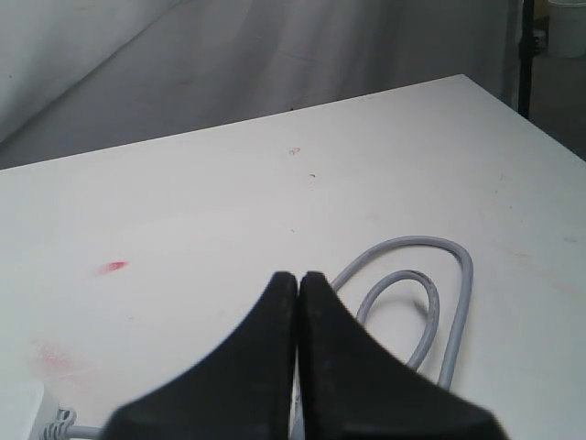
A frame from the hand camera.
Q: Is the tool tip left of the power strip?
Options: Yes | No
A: No
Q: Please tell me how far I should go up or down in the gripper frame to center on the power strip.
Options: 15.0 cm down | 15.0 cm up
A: 15.0 cm down
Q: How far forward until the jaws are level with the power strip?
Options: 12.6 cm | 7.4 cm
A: 12.6 cm
